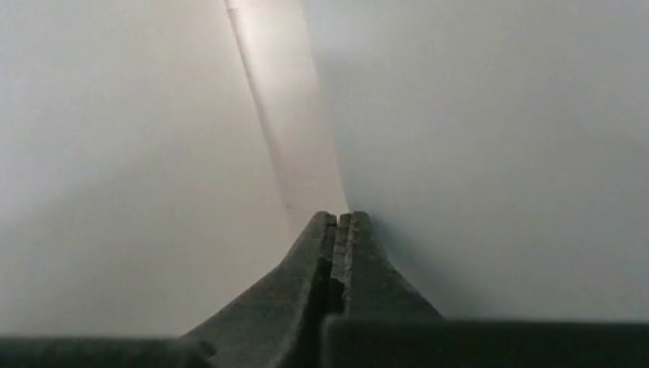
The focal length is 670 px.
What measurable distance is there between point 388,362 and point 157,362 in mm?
11

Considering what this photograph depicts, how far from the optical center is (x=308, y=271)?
107 mm

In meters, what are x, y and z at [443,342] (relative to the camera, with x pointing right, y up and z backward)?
(0.006, -0.008, -0.034)

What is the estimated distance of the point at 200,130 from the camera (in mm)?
147

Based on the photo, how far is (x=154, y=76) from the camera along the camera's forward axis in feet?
0.46

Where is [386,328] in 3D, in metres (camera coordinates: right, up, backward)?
(0.003, -0.008, -0.036)

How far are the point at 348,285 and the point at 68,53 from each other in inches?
2.93

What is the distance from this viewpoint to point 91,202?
0.14 meters

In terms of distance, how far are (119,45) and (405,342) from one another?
0.12 meters

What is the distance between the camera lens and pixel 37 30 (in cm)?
12.9

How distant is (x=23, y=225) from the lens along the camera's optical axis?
135 mm

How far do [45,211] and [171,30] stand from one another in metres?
0.04

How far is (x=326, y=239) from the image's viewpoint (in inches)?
5.04

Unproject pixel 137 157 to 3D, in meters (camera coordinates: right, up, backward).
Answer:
(-0.039, 0.006, -0.142)

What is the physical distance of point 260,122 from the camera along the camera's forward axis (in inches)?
6.04

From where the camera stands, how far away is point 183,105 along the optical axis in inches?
5.68
